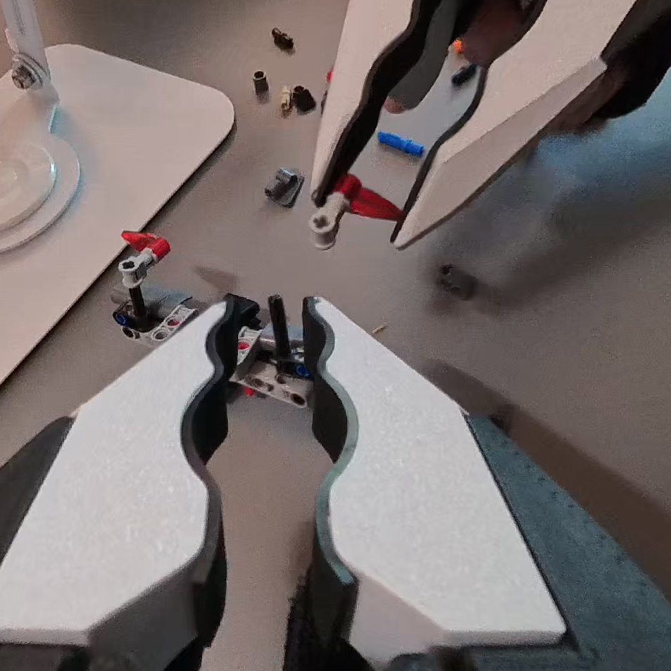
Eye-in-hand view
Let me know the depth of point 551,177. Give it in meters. About 0.266m from the camera.
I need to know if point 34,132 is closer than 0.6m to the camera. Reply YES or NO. YES
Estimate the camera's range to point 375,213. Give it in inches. 6.6in or so.
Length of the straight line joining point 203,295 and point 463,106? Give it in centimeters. Around 15.9cm.
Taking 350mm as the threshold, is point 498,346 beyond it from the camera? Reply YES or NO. NO
